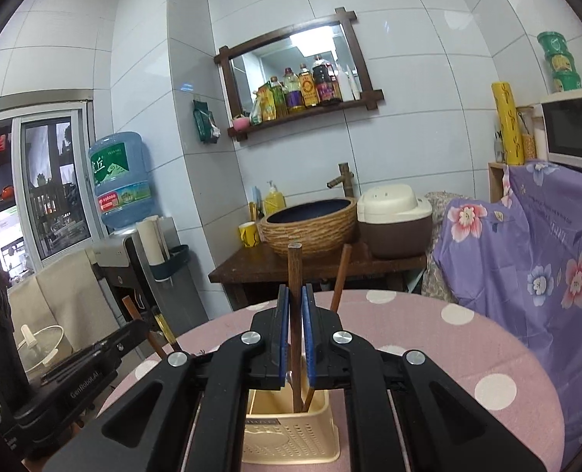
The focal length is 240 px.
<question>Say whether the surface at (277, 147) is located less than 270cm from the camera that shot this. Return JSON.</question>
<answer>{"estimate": true}</answer>
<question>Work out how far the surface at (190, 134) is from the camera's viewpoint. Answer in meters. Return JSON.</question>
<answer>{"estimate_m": 0.867}</answer>
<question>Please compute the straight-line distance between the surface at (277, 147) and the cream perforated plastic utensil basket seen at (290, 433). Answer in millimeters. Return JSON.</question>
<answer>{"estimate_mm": 1142}</answer>
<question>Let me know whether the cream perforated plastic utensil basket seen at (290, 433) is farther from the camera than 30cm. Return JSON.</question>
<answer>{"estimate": false}</answer>
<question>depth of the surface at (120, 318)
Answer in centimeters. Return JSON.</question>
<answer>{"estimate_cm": 88.7}</answer>
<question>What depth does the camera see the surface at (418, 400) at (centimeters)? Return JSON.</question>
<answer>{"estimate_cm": 4.5}</answer>
